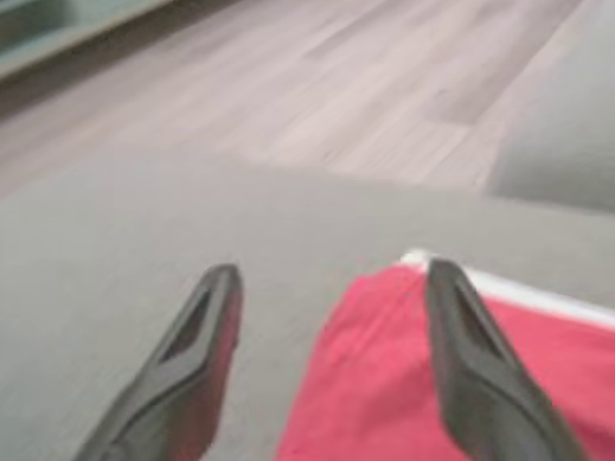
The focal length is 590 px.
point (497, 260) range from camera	1.1 ft
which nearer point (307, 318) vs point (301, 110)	point (307, 318)
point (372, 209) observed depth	1.4 ft
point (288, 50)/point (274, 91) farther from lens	point (288, 50)
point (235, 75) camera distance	6.1 ft
